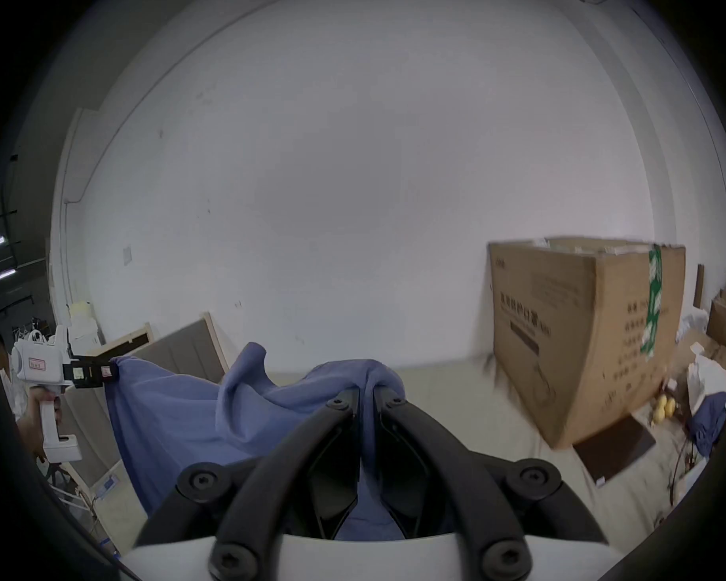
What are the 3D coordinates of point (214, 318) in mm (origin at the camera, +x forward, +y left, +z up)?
(1164, 894, -166)

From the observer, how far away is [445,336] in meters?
0.956

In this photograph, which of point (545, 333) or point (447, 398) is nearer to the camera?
point (545, 333)

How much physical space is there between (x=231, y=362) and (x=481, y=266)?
1.477m

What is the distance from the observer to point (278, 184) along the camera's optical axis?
0.933 meters

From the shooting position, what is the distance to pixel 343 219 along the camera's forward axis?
3.027 feet

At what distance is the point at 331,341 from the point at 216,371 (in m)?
0.766

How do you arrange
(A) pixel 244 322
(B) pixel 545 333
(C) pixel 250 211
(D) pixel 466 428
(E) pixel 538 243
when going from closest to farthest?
(B) pixel 545 333 < (D) pixel 466 428 < (E) pixel 538 243 < (C) pixel 250 211 < (A) pixel 244 322

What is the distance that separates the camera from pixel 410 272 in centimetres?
92.5

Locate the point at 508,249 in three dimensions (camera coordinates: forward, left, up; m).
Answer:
(0.654, -0.492, 0.140)

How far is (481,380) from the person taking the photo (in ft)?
2.446

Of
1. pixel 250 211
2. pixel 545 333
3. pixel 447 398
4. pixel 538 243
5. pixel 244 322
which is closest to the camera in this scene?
pixel 545 333

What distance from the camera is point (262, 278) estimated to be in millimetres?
1048

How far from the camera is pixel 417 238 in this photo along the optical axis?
0.890 m

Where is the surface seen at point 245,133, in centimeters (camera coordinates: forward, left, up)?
(89.8, 63.0, 83.2)

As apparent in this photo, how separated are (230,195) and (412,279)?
101.1 cm

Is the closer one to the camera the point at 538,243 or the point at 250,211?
the point at 538,243

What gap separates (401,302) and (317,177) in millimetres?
664

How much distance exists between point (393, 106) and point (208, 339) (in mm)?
1557

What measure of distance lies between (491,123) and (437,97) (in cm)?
27.0

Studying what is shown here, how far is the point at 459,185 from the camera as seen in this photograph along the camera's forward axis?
0.811 m

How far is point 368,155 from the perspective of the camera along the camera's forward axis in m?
0.845
